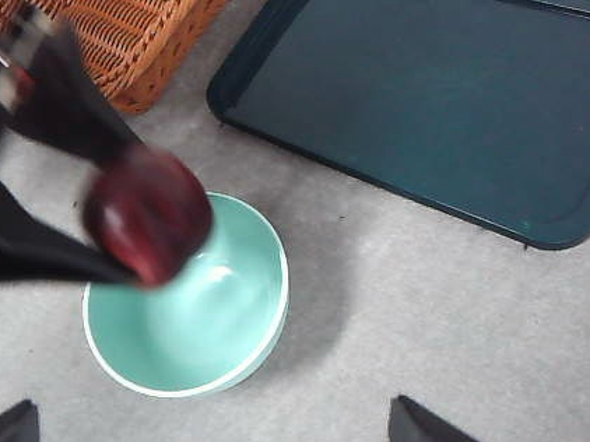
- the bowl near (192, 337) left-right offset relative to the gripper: Left: 0.5 in
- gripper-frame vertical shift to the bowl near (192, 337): Down: 4.4 in
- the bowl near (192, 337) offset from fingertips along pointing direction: 9.6 in
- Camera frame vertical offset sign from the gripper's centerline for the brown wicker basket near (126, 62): Up
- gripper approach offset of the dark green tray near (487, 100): 11.5 in
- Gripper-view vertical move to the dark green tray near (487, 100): Up
